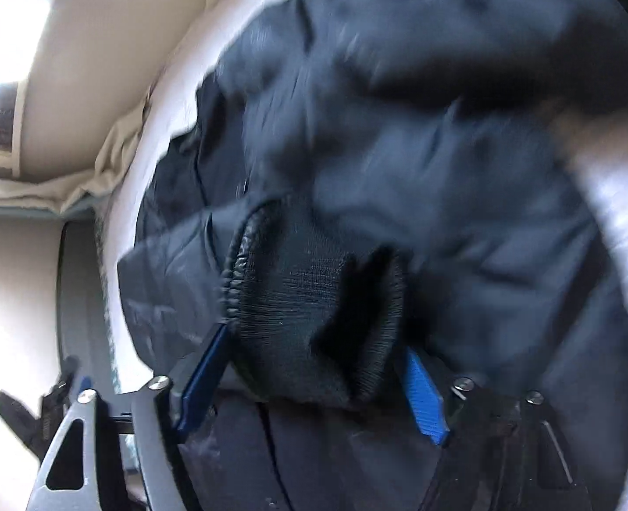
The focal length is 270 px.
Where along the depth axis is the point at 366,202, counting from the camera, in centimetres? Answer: 12.3
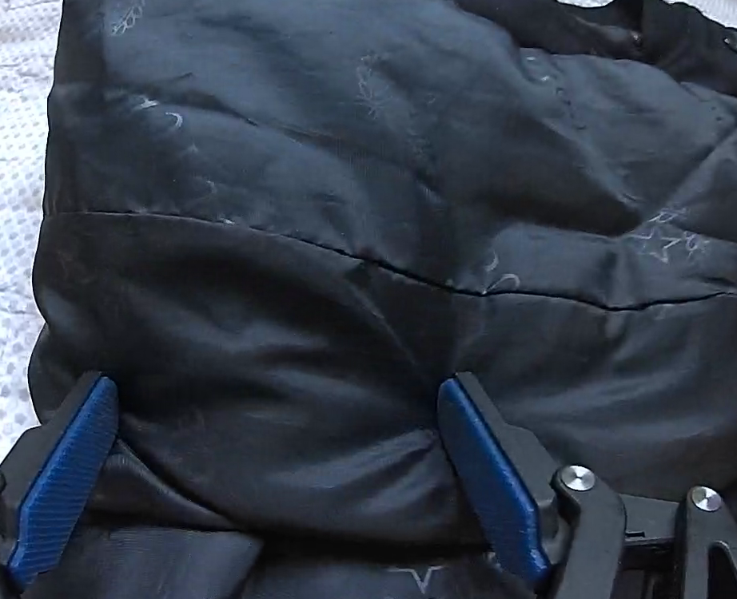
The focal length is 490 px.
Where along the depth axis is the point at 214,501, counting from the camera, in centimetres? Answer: 9.7
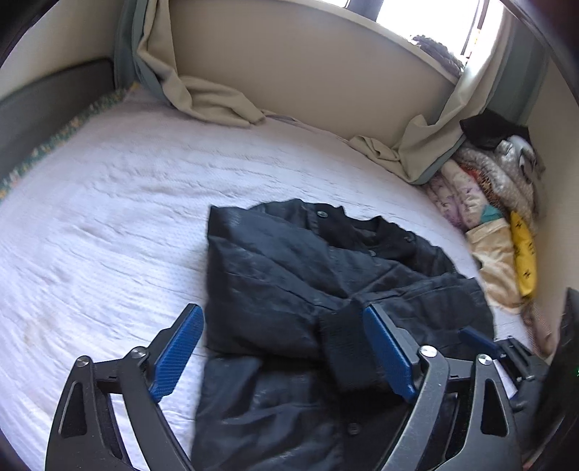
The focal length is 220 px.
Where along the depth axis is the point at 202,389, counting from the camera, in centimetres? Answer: 15.8
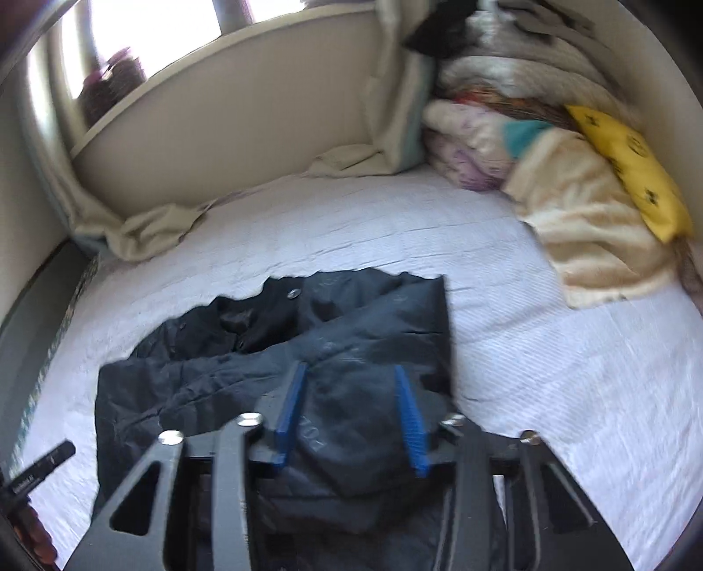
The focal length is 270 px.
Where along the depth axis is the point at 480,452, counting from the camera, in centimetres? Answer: 6.1
